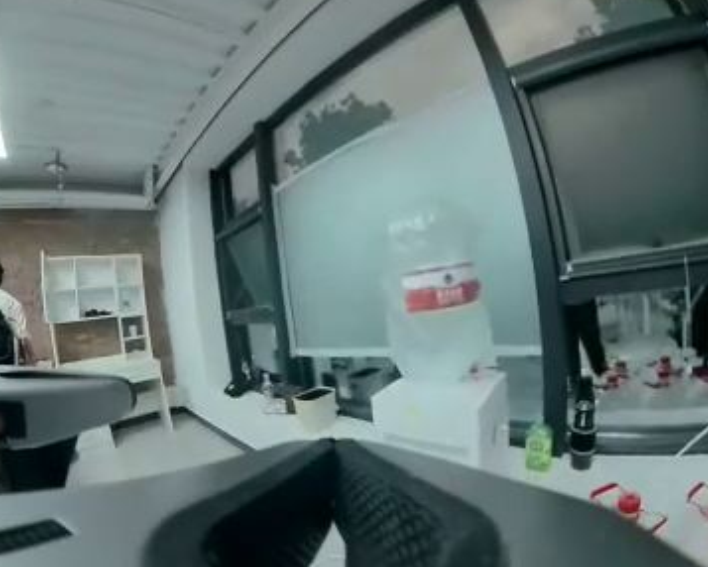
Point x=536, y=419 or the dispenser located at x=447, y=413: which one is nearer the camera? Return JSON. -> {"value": "dispenser located at x=447, y=413"}
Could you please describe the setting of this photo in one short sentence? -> It is an indoor room with large dark-framed windows and a brick wall at the far end.
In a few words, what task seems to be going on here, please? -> Unclear from this view
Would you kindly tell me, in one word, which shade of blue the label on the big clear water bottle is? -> Red
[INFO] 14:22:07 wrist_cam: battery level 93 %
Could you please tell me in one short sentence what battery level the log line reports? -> The log line reports a battery level of 93 %.
